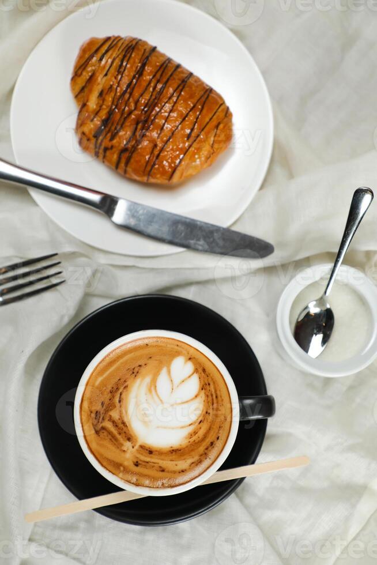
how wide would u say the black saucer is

Close to 5.7 in.

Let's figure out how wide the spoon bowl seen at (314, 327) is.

About 1.0 in.

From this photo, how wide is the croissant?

I'd put it at 3.2 in.

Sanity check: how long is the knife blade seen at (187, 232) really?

That's around 4.4 in.

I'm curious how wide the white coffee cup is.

3.7 in

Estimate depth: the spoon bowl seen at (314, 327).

It's roughly 21.2 in from the lens.

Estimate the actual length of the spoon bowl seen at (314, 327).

around 1.6 in

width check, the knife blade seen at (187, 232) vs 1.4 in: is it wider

no

